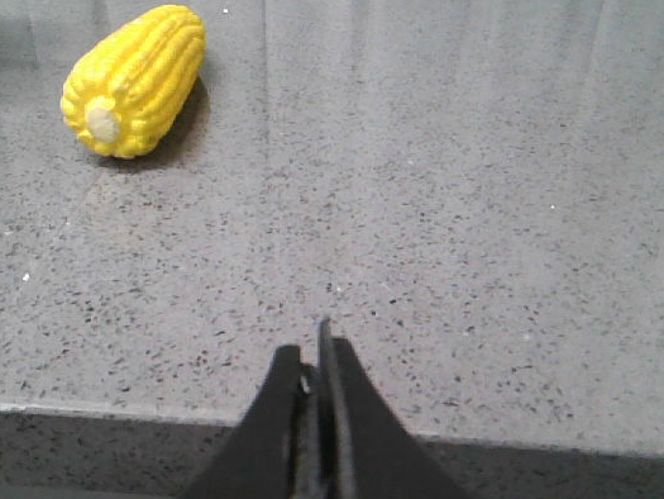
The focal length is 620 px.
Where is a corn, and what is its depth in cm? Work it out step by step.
Location: (138, 80)
Edge pixels: (101, 41), (176, 116)
Span in the image = √((176 - 101)² + (116 - 41)²) = 106 px
Actual span ≈ 5.2 cm
Depth = focal length × actual span / span in the image = 620 × 5.2 / 106 = 30.4 cm
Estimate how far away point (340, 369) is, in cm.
10.0
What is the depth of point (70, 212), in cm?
26.8
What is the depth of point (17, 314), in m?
0.213
